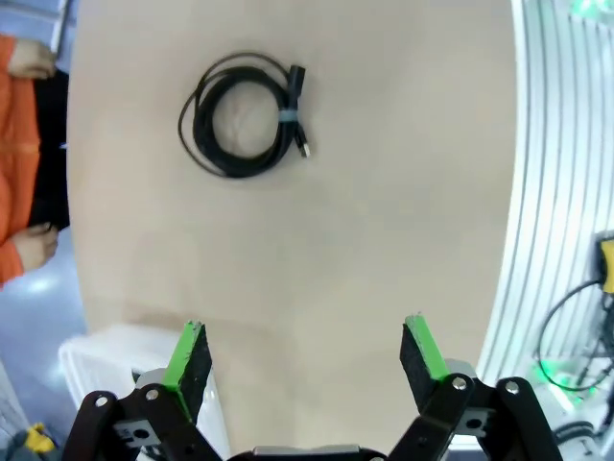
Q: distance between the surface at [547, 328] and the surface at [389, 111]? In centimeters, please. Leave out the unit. 46.1
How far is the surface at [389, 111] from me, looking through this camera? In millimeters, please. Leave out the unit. 335
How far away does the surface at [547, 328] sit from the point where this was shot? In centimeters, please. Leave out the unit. 48.3
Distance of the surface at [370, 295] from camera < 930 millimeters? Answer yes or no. Yes.
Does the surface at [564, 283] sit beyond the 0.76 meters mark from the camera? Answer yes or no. No.
